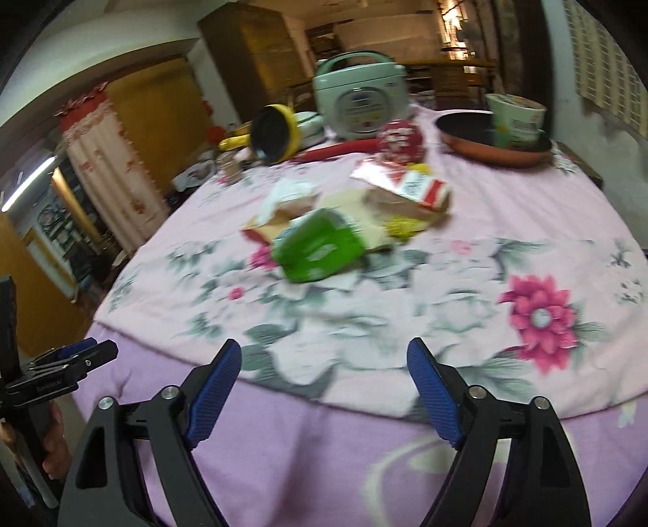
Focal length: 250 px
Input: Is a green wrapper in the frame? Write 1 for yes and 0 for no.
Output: 1
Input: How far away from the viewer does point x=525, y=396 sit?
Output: 4.6 inches
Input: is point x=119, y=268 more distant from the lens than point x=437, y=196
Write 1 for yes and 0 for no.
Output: 1
